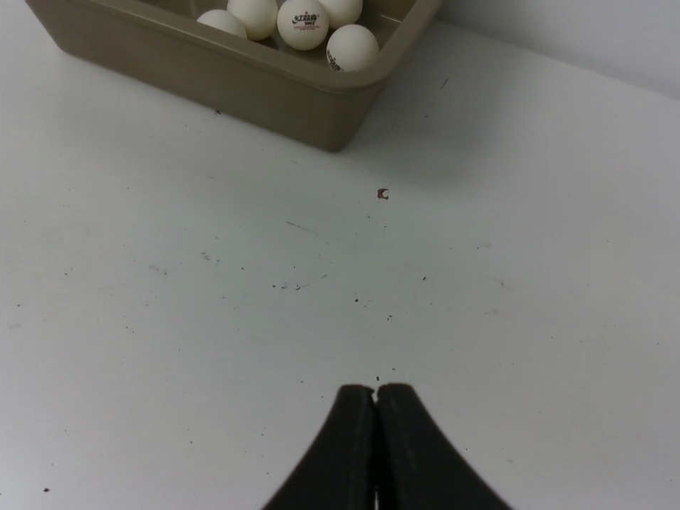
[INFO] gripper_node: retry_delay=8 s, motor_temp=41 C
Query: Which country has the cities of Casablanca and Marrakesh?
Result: Morocco
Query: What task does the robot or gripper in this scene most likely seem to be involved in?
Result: It seems to be picking up or putting away table tennis balls.
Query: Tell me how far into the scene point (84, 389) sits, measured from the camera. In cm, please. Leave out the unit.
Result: 34.8
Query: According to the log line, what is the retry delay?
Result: 8 s
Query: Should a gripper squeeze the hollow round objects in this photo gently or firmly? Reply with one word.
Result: Gently
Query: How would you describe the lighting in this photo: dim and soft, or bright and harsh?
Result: Dim and soft
